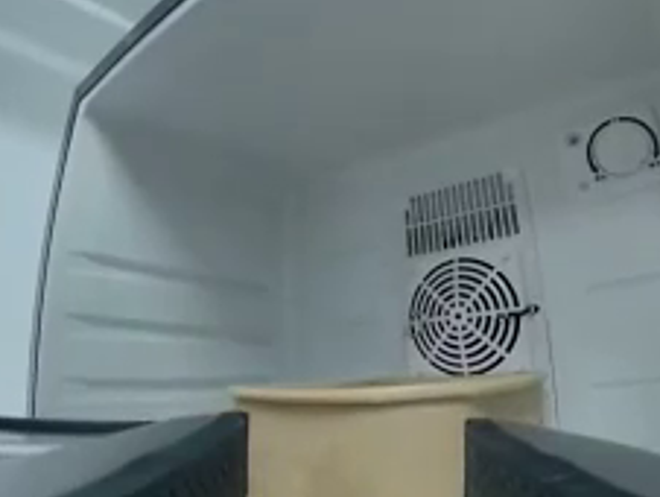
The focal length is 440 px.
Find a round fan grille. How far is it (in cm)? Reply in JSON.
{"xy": [462, 311], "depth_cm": 29.8}
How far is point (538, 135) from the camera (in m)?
0.29
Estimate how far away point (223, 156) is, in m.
0.35
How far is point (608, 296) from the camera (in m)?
0.24
